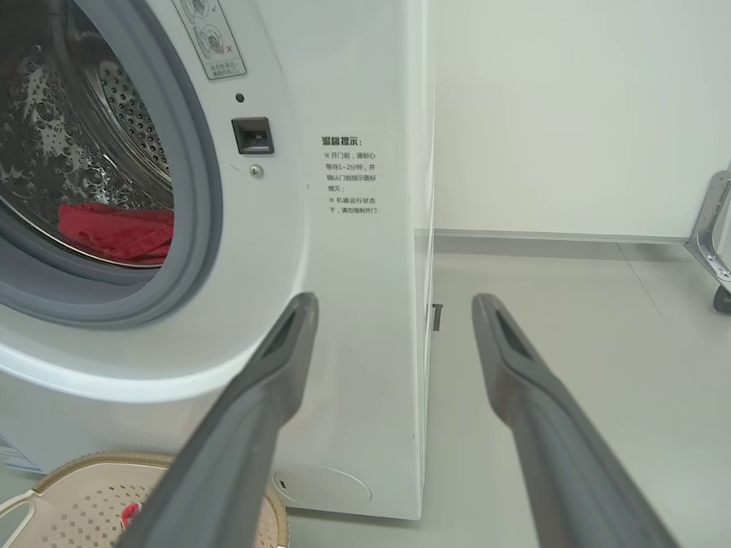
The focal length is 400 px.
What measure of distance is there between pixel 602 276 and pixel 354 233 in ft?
2.907

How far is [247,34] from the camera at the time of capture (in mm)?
225

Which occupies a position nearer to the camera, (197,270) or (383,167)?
(383,167)

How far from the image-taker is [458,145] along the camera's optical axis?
2.867ft

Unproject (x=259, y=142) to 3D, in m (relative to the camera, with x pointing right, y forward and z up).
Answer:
(-0.066, 0.256, 0.083)

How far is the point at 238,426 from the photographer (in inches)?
2.72

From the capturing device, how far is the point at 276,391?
7.9cm

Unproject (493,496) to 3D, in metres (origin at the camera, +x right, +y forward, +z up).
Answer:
(0.174, 0.510, -0.304)

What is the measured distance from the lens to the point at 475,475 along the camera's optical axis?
539 millimetres

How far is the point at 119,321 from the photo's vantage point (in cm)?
36.2

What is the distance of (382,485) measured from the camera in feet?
1.441

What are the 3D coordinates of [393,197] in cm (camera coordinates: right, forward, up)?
(1.7, 24.3, 4.7)

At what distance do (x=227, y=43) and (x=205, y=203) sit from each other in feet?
0.336

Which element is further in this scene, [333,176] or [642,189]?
[642,189]

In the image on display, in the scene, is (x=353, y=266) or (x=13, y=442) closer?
(x=353, y=266)

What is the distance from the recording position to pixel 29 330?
1.291 ft

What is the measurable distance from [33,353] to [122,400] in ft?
0.356

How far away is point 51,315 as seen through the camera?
37.4 cm

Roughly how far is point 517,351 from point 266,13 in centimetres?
20.2

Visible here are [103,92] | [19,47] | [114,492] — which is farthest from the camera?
[103,92]

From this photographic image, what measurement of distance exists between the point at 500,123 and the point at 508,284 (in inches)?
14.19

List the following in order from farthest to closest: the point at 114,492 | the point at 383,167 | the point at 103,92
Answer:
the point at 103,92
the point at 114,492
the point at 383,167

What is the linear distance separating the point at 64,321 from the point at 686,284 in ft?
3.742
